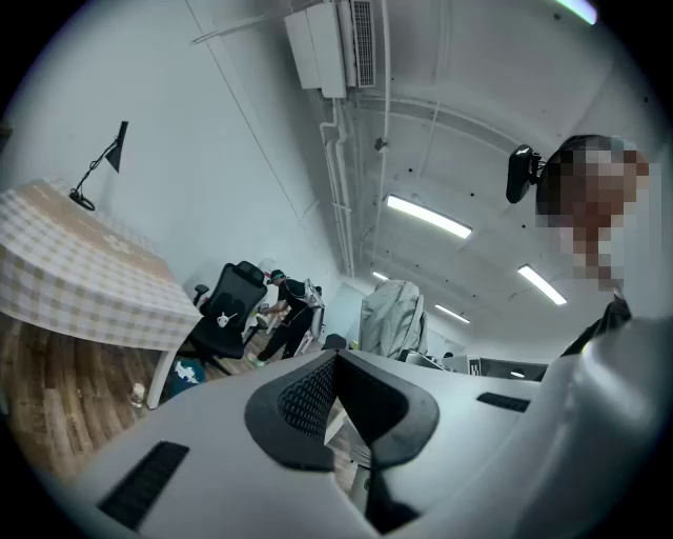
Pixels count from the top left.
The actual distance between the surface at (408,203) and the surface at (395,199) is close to 0.2 metres.
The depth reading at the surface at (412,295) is 0.2 metres.
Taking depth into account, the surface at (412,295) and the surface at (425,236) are 3.9 metres apart.
